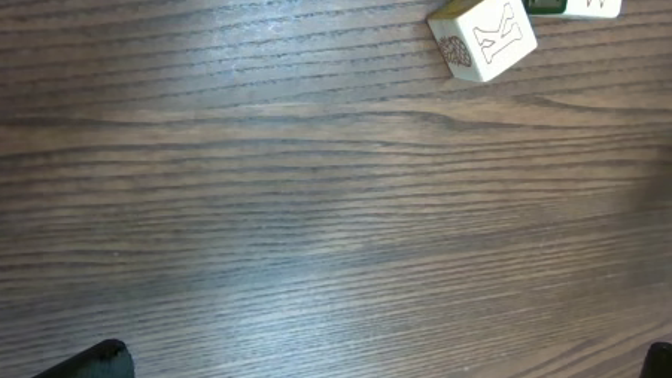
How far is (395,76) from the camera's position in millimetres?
219

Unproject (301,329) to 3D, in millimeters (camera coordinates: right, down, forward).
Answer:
(-17, 71, 244)

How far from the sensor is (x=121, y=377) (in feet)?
0.291

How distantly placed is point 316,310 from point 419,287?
57 millimetres

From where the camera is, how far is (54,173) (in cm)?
19.3

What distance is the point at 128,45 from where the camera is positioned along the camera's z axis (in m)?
0.187

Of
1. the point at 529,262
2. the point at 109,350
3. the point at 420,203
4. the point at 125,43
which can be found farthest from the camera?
the point at 529,262

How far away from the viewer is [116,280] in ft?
0.694

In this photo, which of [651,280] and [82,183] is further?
[651,280]

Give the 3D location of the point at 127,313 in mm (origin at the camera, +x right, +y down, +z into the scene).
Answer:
(-90, 54, 217)

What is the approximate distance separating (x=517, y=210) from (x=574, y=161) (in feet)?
0.142

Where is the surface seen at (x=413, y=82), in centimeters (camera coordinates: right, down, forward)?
(3.6, -4.9, 22.2)

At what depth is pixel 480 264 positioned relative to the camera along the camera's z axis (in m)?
0.264

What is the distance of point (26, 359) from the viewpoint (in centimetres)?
21.0

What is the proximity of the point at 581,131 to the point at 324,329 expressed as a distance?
176 millimetres

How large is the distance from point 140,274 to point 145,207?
1.19 inches

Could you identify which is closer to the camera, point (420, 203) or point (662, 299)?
point (420, 203)

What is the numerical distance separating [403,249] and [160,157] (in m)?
0.122

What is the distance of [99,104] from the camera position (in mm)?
190

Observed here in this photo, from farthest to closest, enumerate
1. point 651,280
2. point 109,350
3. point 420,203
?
point 651,280 → point 420,203 → point 109,350

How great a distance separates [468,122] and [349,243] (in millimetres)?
84

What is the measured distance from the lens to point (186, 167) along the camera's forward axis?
206 mm

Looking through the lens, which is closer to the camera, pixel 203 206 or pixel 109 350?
pixel 109 350
